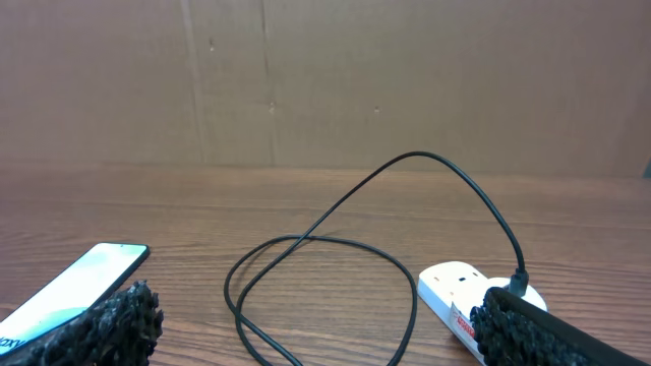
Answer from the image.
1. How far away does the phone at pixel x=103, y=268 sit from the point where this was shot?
37.7 cm
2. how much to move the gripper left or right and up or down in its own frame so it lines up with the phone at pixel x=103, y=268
Left by 25.4 cm / down by 17.7 cm
